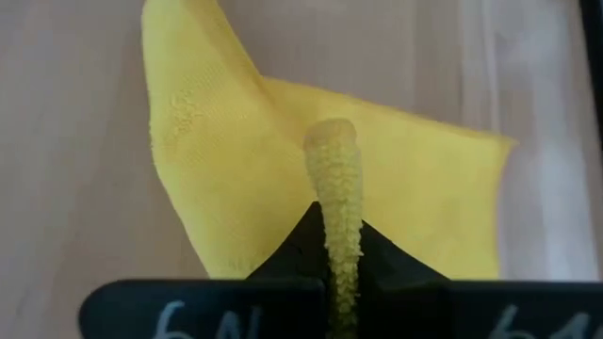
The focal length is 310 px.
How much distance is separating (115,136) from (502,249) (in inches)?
10.37

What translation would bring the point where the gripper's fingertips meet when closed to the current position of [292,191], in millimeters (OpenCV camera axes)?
(-15, -7, 47)

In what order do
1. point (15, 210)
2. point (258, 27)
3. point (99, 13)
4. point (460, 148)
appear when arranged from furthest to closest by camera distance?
point (460, 148)
point (258, 27)
point (99, 13)
point (15, 210)

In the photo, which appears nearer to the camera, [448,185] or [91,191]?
[91,191]

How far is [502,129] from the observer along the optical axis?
0.251 m

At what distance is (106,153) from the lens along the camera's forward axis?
5.86 inches

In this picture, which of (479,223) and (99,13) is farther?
(479,223)

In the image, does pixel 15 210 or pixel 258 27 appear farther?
pixel 258 27

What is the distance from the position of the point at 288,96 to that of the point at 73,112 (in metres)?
0.111

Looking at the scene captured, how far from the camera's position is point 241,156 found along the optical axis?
0.512ft

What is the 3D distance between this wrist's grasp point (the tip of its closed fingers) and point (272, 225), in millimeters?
51

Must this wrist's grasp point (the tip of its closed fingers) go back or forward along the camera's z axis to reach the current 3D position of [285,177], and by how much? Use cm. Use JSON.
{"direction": "forward", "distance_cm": 4.8}

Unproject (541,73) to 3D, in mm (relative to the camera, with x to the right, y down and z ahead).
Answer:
(227, -90, 286)

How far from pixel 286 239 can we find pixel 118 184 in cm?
11.2

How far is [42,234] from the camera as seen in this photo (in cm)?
13.4

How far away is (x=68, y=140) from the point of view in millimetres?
144

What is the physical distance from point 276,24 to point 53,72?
12.5 centimetres

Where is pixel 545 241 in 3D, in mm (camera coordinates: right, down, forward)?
(197, 59, 243)

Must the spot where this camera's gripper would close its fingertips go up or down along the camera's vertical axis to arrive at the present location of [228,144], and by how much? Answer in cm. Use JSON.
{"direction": "up", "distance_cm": 3.1}

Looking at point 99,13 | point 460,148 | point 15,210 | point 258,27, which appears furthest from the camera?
point 460,148

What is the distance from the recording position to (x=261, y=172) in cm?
15.7

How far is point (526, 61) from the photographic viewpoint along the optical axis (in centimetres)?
28.1

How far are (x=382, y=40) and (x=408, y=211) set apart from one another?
126 mm

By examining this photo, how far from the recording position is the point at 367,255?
0.223ft

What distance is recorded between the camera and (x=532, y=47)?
0.951 ft

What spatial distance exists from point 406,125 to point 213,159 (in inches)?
5.32

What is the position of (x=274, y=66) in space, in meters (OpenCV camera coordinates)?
(-0.017, -0.064, 0.190)
